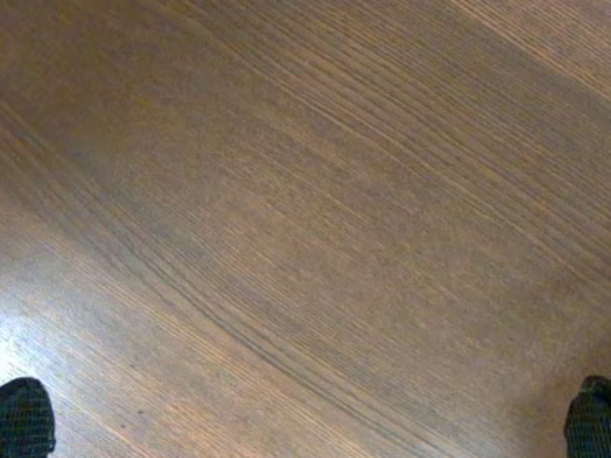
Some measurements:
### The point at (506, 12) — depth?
34.3 centimetres

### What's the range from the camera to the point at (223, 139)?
37.0 centimetres

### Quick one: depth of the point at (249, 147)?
36.8 centimetres

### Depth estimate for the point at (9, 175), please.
39.1 centimetres

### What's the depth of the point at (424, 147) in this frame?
35.3 centimetres

